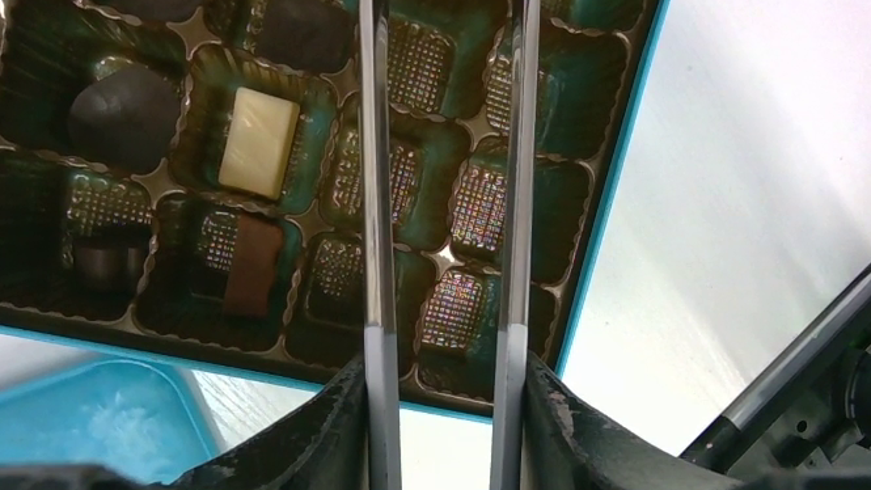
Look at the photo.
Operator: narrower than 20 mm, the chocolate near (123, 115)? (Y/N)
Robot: N
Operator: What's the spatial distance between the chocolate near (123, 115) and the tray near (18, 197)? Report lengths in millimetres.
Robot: roughly 37 mm
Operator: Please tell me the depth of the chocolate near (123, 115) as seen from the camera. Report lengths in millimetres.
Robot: roughly 172 mm
